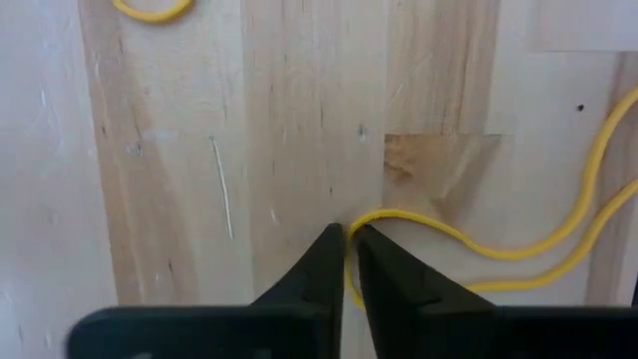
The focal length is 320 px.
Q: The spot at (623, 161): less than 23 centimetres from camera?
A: Yes
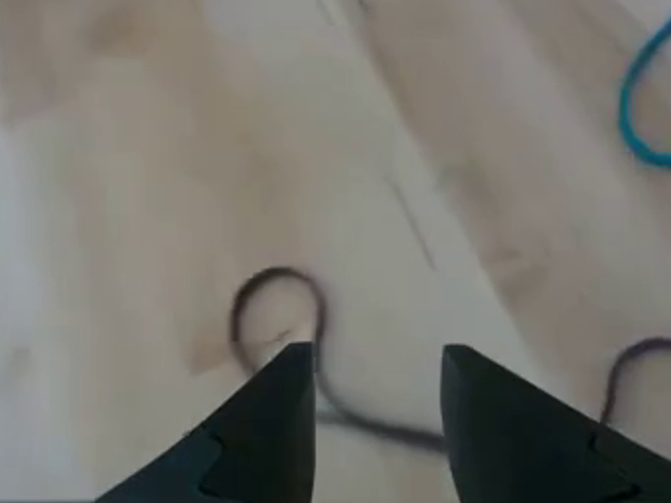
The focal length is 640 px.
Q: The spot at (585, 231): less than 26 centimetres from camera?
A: Yes
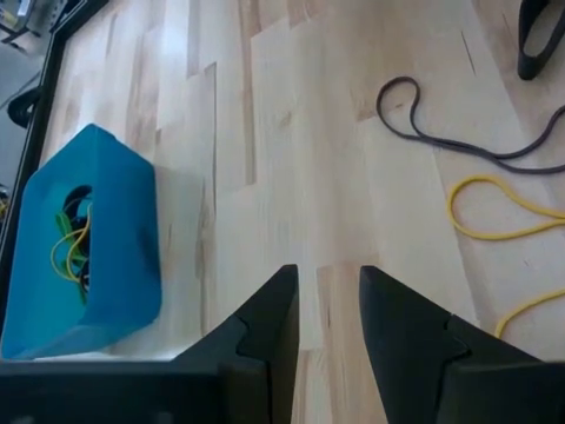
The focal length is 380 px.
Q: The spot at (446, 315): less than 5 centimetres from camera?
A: No
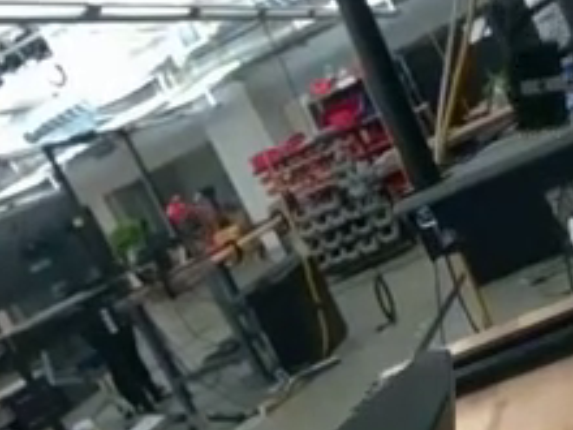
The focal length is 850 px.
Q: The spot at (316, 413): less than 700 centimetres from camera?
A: Yes
